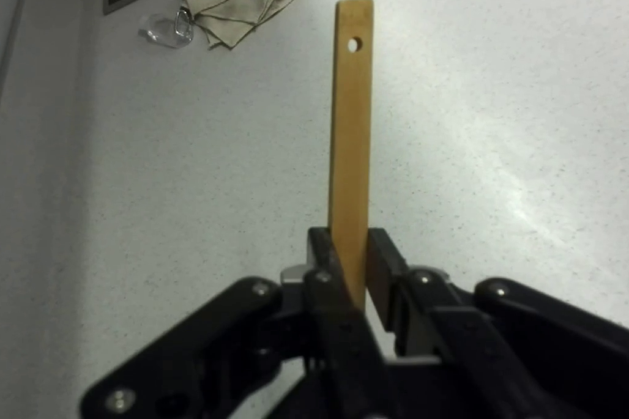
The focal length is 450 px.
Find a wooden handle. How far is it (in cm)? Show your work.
Location: (351, 90)
Opposite edges: (330, 153), (369, 154)
Apparent size = sqrt((369 - 330)^2 + (154 - 153)^2) = 39 px
Actual size ≈ 1.3 cm
Depth = focal length * actual size / apparent size = 450 * 1.3 / 39 = 15.0 cm
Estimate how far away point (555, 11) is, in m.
0.42
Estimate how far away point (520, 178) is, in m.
0.34
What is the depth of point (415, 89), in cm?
42.5
